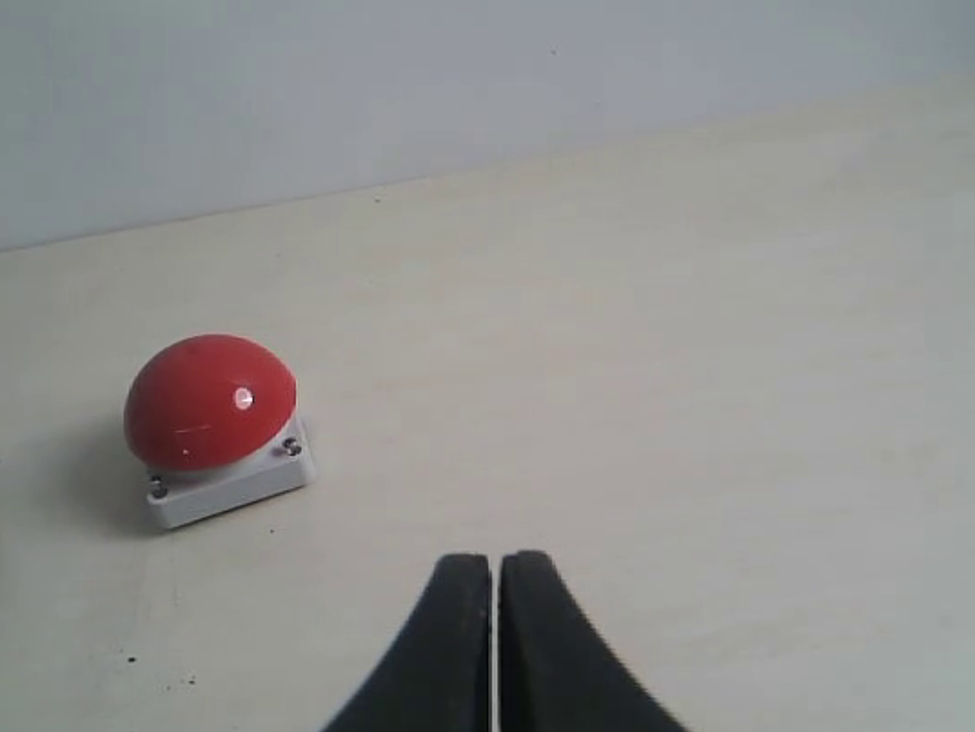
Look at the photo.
The red button measures 8.4 centimeters across.
